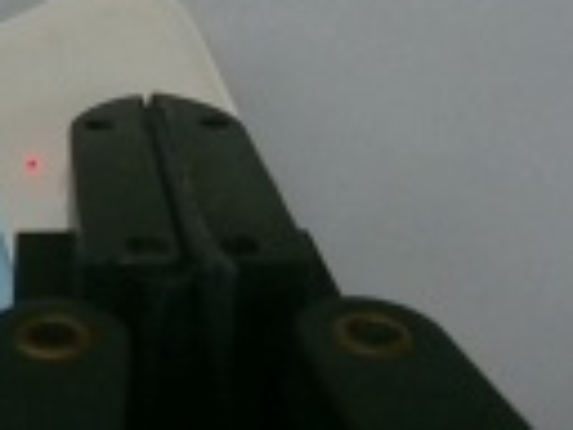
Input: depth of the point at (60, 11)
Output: 12 cm
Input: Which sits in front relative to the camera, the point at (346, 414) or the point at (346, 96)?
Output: the point at (346, 414)
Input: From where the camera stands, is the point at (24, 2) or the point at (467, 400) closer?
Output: the point at (467, 400)
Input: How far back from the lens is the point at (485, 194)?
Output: 14 cm
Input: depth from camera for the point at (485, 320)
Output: 14 cm
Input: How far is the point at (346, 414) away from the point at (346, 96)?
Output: 8 cm
